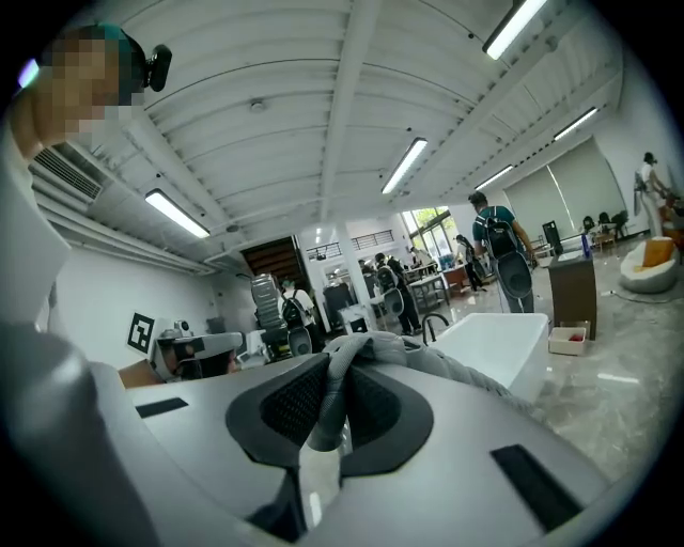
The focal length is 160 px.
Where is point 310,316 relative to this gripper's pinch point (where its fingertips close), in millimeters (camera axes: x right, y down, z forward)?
(-435, 570, 2157)

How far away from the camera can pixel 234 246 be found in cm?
293.7

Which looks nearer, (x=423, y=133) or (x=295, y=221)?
(x=423, y=133)

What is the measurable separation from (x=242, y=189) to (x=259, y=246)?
67.82 inches

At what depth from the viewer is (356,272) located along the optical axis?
3.296 meters

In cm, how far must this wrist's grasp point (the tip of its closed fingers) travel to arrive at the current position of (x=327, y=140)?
217.4

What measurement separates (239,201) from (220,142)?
106.1 cm

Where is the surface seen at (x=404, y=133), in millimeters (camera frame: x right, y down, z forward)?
(871, -1936, 1715)

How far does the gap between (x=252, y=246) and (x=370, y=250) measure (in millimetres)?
3092

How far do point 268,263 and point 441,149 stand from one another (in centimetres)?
424.4

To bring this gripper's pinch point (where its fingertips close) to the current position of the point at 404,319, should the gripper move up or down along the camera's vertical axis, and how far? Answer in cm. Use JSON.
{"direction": "down", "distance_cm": 74.9}

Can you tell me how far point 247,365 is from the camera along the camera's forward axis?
2292 millimetres

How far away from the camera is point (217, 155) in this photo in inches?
49.08

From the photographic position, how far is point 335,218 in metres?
3.424

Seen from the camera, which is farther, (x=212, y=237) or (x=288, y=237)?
(x=288, y=237)

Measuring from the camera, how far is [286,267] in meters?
3.859

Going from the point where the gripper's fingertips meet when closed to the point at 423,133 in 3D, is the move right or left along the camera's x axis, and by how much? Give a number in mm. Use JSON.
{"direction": "right", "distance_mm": 1201}

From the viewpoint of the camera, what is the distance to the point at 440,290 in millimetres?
3753

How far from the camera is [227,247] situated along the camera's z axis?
2.967 meters

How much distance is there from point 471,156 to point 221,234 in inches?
209.02

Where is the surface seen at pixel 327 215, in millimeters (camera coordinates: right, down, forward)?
(-294, -1274, 3385)

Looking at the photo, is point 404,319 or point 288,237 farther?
point 288,237

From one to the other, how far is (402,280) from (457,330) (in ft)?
4.838

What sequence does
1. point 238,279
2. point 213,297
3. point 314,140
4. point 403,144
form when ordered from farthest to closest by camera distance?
point 238,279, point 213,297, point 403,144, point 314,140

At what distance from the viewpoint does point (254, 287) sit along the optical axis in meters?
3.097

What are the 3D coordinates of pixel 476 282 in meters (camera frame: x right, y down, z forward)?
(3.551, 0.233, 3.517)

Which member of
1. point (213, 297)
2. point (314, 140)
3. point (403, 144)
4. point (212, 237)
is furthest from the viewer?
point (213, 297)
